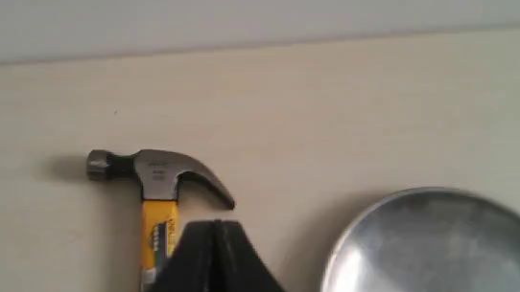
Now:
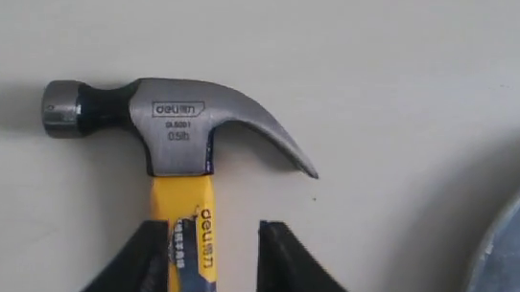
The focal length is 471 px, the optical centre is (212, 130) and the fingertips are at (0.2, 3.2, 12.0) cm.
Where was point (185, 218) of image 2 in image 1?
[160, 223]
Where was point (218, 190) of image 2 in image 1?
[179, 211]
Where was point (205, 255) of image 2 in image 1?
[170, 244]
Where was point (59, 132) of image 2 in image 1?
[95, 176]
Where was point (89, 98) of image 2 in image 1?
[112, 159]
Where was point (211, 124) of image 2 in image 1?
[177, 172]
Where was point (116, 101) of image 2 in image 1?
[127, 160]
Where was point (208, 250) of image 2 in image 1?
[172, 242]
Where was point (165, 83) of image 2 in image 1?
[154, 152]
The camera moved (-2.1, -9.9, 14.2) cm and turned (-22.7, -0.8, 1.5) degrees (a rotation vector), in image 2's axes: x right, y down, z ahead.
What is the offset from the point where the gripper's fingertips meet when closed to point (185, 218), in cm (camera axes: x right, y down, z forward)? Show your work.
Same point in image 1: (160, 223)
Lens distortion: small
Without the rotation = (160, 223) rotated by (22.7, 0.8, -1.5) degrees = (167, 35)
Disparity in y = 35 - 218 = -183 px
Pixels from centre = 35 - 130 = -95 px
Depth = (focal length · move down - pixels from centre · move ahead) / disparity = (471 · (-9.9) - (-95) · 14.2) / (-183) = (-4662.9 - (-1349)) / (-183) = -3313.9 / (-183) = 18.1 cm
Right of the camera = (x - centre x) · depth / focal length = (185 - 212) · 18.1 / 471 = -1.0 cm
Down from the camera = (y - centre y) · depth / focal length = (218 - 130) · 18.1 / 471 = 3.4 cm
From the fingertips = (right, down, depth) - fingertips = (-1.0, 3.4, 18.1) - (0.2, 3.2, 12.0) = (-1.2, 0.2, 6.1) cm
Between the fingers? no
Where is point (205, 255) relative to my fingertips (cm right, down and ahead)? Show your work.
Same point in image 1: (170, 244)
Lens distortion: small
Without the rotation = (170, 244) rotated by (22.7, 0.8, -1.5) degrees = (178, 56)
Disparity in y = 56 - 255 = -199 px
Pixels from centre = 56 - 130 = -74 px
Depth = (focal length · move down - pixels from centre · move ahead) / disparity = (471 · (-9.9) - (-74) · 14.2) / (-199) = (-4662.9 - (-1050.8)) / (-199) = -3612.1 / (-199) = 18.2 cm
Right of the camera = (x - centre x) · depth / focal length = (205 - 212) · 18.2 / 471 = -0.3 cm
Down from the camera = (y - centre y) · depth / focal length = (255 - 130) · 18.2 / 471 = 4.8 cm
From the fingertips = (right, down, depth) - fingertips = (-0.3, 4.8, 18.2) - (0.2, 3.2, 12.0) = (-0.5, 1.6, 6.2) cm
Between the fingers? no
